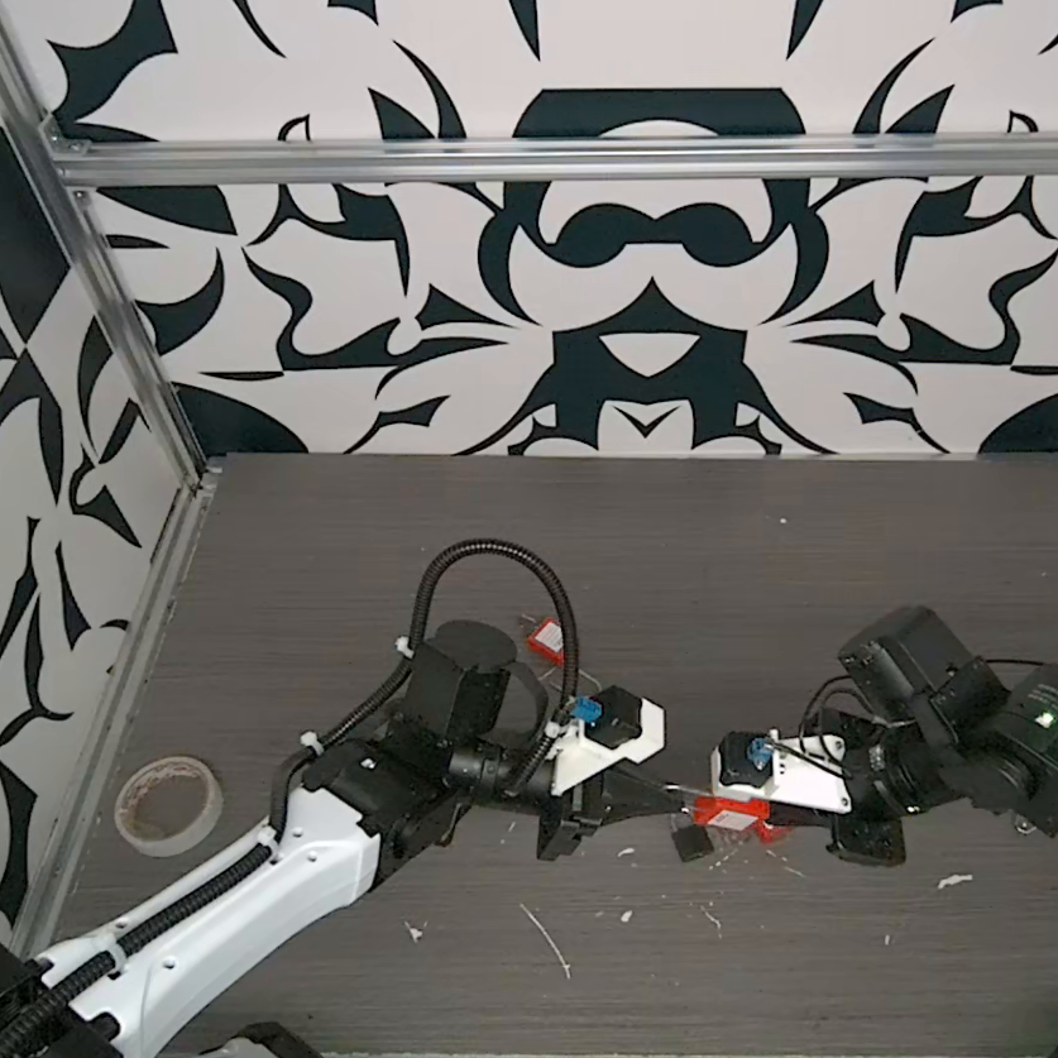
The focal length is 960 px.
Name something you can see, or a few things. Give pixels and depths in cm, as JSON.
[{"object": "tape roll", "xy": [166, 808], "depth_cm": 93.2}]
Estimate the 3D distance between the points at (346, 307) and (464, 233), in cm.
17.6
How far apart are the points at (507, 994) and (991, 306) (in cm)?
91.6
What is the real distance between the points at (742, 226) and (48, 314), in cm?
73.4
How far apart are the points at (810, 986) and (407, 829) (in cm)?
43.9
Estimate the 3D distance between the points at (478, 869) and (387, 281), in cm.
65.3
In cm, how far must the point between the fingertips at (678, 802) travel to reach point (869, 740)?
15.4
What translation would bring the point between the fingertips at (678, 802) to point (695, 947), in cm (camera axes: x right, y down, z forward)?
2.6, 16.6, 14.0
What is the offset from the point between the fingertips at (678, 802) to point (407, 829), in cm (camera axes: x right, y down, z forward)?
-17.6, -1.6, -13.1
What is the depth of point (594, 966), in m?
0.847
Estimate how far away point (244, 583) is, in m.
1.202
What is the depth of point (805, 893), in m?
0.890
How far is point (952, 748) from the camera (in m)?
0.564
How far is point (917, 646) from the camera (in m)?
0.579
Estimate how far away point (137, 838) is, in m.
0.903
